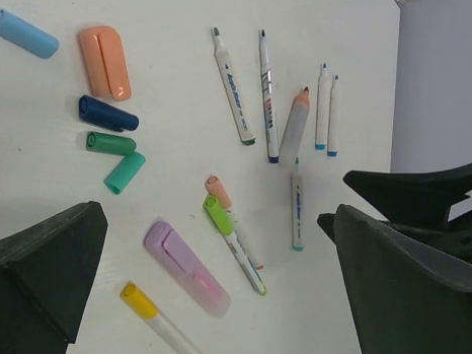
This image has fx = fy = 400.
A person stands opposite the camera, facing it. Is 'reach right from the yellow-capped pen at column 132, row 295' the right advice for getting the green-capped pen at column 220, row 218?
Answer: No
Rotate this picture by 180°. Which side is the green-capped pen at column 220, row 218 on relative to the yellow-capped pen at column 132, row 295, right or left?
Answer: Left
